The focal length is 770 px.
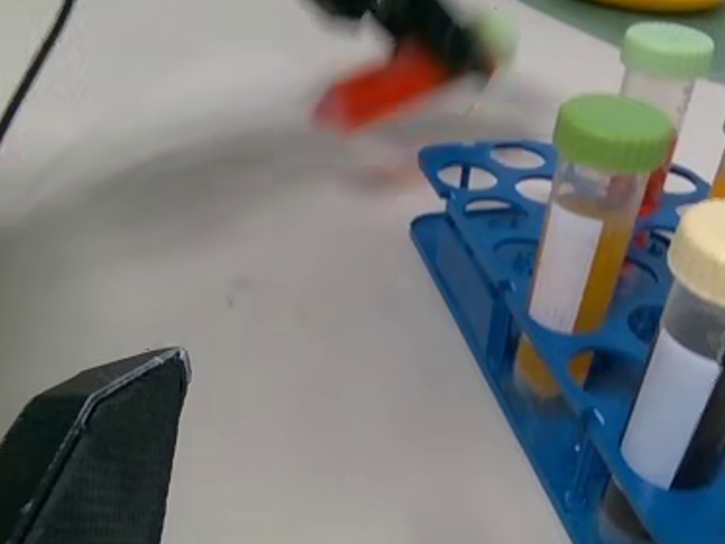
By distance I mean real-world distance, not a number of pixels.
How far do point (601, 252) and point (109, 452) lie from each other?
0.204 metres

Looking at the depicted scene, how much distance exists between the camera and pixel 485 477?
10.46 inches

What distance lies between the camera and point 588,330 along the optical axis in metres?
0.266

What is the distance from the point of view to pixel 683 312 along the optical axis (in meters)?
0.187

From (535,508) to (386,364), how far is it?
0.284ft

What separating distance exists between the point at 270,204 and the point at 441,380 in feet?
0.503

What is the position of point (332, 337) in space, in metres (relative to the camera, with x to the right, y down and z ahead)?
(-0.012, 0.028, 0.323)

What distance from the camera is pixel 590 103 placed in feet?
0.799

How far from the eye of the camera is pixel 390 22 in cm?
37.5

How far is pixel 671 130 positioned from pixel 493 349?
0.113 m

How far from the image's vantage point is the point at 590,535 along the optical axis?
0.238 m

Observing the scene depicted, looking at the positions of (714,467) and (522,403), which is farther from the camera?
(522,403)

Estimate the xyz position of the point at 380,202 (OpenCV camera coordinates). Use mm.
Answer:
(10, -38, 418)

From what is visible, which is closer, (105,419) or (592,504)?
(105,419)

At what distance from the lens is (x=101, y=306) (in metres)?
0.328

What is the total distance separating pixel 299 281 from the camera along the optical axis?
1.165 feet

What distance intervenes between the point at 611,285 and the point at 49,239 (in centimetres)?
26.0

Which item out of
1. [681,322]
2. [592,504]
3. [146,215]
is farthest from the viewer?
[146,215]

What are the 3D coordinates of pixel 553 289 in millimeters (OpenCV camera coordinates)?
(66, 6, 260)

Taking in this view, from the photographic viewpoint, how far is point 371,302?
1.136 feet

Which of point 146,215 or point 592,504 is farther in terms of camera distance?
point 146,215

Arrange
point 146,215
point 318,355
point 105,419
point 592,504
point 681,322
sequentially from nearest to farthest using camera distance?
point 105,419, point 681,322, point 592,504, point 318,355, point 146,215
